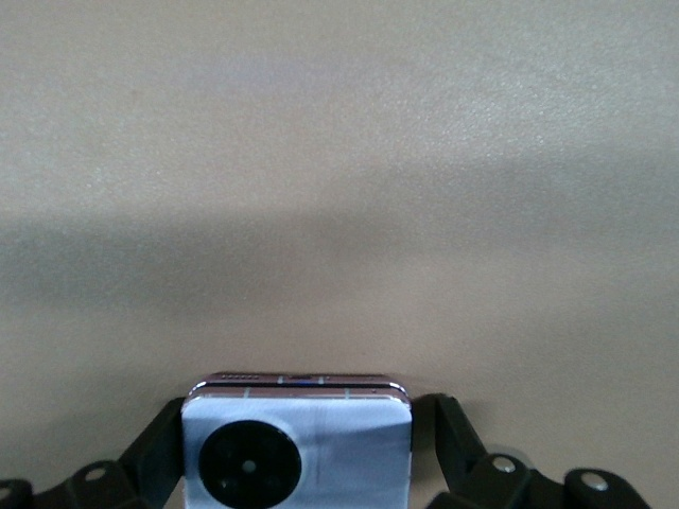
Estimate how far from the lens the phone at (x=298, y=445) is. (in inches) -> 5.0 inches or so.
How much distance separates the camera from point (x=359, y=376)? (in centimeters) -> It's about 13.9 centimeters away.
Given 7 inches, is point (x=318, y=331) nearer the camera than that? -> Yes
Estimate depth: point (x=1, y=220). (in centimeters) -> Maybe 12.8 centimeters.
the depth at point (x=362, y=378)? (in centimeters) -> Point (x=362, y=378) sits about 13.8 centimeters away.
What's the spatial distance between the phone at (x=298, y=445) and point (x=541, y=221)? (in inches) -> It comes to 4.1 inches.
